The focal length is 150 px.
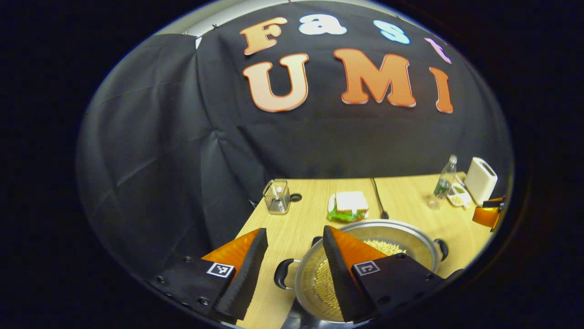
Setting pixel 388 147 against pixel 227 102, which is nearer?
pixel 388 147

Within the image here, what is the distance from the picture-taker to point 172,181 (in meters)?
0.477

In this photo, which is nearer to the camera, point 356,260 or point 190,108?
point 356,260

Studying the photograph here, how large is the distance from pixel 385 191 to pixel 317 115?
476 millimetres

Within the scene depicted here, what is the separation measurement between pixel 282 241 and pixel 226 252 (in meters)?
0.367

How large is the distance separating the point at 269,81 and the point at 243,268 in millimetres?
689

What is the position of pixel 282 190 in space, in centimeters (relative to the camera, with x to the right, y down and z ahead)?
(-3.5, 10.1, 53.6)

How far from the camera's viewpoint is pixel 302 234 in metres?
0.417

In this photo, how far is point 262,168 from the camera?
2.859ft

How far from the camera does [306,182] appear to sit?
710mm

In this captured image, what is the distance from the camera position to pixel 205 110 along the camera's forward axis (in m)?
0.640

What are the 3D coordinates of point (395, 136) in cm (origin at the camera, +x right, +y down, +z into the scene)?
(46.0, -15.0, 51.9)

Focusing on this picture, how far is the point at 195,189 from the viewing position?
0.590 m

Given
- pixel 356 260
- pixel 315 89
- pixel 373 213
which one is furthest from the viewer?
pixel 315 89

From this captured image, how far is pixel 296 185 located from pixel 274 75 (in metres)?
0.586

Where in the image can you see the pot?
[392, 225]

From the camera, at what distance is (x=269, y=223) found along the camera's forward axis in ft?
1.573

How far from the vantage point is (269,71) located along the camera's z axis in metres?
0.505
